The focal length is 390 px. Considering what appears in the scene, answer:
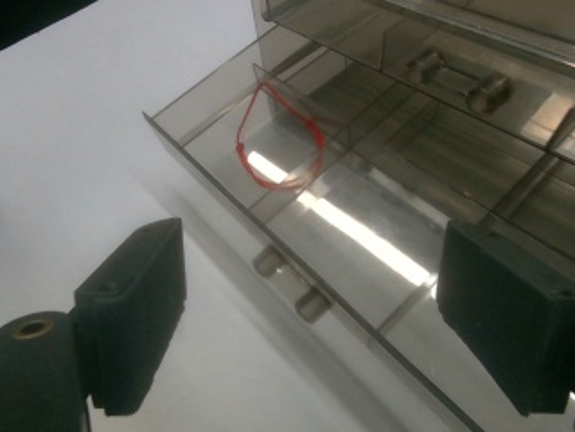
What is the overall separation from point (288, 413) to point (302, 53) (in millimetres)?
195

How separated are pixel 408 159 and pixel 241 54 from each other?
11.4 cm

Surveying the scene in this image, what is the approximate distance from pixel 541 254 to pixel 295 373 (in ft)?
0.44

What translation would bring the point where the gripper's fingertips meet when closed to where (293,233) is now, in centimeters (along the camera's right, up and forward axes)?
(-0.2, -0.3, 10.5)

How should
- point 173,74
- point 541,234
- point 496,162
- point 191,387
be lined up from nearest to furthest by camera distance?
point 191,387 < point 541,234 < point 496,162 < point 173,74

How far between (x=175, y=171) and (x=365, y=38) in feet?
0.47

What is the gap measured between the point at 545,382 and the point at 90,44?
0.40 m

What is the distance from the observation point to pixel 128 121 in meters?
0.28

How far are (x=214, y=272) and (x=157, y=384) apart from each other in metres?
0.06

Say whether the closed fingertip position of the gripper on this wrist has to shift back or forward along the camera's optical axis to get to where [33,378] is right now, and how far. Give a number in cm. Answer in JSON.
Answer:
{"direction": "back", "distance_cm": 6.3}

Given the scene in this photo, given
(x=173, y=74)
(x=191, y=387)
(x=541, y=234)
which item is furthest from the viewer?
(x=173, y=74)

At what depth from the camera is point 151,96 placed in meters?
0.30

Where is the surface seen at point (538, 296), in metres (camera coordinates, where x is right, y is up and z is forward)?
(0.043, -0.014, 0.069)

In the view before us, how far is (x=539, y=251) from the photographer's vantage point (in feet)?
0.65

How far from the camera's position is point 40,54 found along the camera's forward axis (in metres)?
0.35

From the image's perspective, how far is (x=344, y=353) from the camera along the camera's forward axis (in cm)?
18.0

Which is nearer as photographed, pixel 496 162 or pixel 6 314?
pixel 6 314

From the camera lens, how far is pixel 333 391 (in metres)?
0.17

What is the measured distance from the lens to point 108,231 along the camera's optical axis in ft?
0.76

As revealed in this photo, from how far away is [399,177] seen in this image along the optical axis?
0.23 metres

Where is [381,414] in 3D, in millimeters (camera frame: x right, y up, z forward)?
(40, -84, 165)

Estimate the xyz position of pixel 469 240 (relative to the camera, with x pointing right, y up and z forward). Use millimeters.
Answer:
(40, -5, 87)

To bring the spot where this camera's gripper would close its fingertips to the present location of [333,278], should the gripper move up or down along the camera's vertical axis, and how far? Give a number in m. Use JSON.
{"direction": "down", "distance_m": 0.025}

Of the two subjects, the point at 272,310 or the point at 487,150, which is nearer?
the point at 272,310

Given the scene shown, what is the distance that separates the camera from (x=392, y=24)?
0.16m

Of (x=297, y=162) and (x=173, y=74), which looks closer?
(x=297, y=162)

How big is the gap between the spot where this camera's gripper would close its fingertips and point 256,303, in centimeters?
9.5
